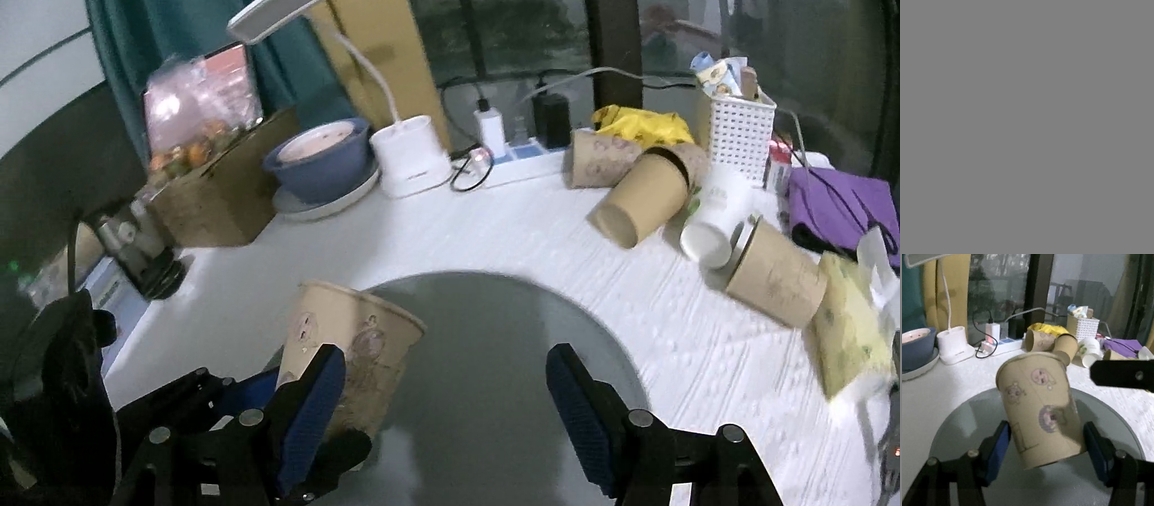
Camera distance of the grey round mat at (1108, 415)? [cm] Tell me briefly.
23.7cm or so.
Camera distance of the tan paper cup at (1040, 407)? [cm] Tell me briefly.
10.1cm or so.
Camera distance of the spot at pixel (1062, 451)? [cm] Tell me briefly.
8.4cm or so.
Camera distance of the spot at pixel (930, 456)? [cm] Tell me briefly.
14.9cm or so.
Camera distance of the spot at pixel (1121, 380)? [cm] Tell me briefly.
8.1cm or so.
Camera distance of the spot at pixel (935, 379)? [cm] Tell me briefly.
30.3cm or so.
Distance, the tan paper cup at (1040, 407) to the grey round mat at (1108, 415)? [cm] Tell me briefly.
19.8cm or so.
